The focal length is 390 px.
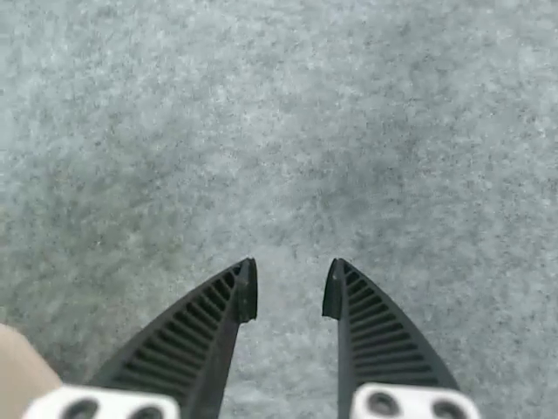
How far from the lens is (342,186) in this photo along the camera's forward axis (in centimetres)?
20.1

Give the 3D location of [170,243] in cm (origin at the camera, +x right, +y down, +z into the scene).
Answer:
(-5.4, 1.9, 20.3)

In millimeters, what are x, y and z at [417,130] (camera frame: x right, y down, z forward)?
(72, -39, 202)

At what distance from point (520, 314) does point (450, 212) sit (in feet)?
0.186

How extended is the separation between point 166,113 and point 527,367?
21.7 centimetres

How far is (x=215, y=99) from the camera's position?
8.34 inches

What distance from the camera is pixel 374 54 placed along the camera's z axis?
0.210 m

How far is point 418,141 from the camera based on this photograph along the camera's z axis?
20.1cm

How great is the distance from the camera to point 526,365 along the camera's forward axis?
0.183m

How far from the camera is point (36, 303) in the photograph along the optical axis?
0.204 meters

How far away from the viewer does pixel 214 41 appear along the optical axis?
0.217 metres

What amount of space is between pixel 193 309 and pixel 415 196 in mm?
134

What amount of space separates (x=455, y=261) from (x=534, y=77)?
0.339 ft

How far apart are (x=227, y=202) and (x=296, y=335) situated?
2.92 inches

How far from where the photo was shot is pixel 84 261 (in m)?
0.206

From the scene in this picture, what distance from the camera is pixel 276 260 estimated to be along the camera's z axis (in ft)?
0.649

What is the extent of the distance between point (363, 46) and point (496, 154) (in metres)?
0.088

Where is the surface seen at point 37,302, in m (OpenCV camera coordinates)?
(-0.122, 0.049, 0.204)
